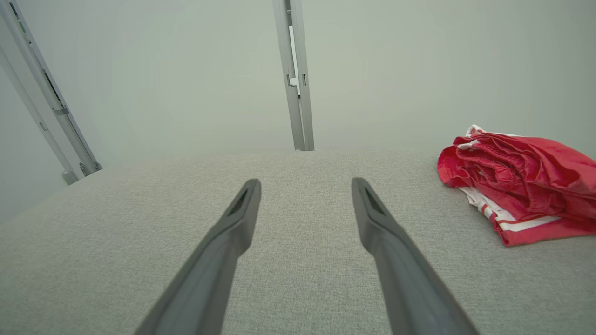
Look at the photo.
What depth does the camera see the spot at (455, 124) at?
~70.8 cm
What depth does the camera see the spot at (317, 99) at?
~75.5 cm
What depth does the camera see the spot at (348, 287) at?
~21.8 cm
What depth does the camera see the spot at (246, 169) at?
~45.3 cm
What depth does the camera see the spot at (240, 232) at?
~8.3 cm
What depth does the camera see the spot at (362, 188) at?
~10.0 cm
